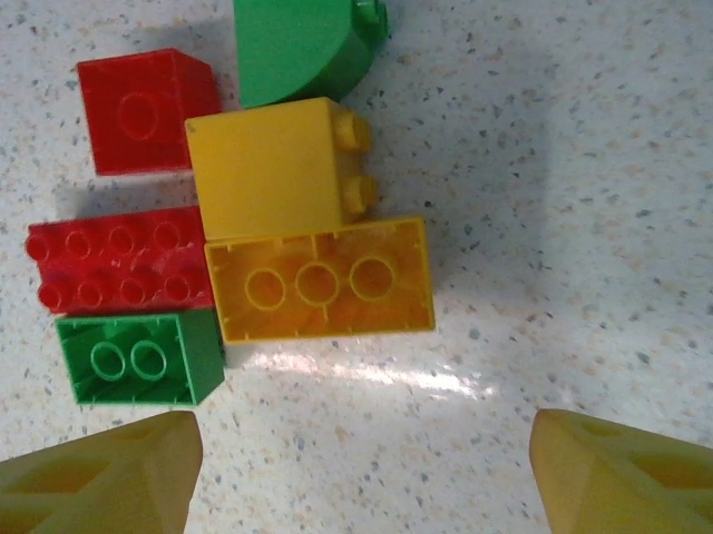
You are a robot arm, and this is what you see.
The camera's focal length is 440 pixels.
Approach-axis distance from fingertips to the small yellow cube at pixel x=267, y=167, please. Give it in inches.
~1.6 inches.
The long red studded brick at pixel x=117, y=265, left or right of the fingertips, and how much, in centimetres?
7.8 centimetres to the left.
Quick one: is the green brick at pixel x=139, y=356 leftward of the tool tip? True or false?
True.
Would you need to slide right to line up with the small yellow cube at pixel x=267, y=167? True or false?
False.
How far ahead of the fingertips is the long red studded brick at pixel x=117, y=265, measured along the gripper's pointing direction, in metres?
~0.056 metres.
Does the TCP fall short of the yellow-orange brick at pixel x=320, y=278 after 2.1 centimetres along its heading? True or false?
True.
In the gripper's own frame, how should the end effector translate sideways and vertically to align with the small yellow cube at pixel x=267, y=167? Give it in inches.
0.9 inches to the left; 1.9 inches up.
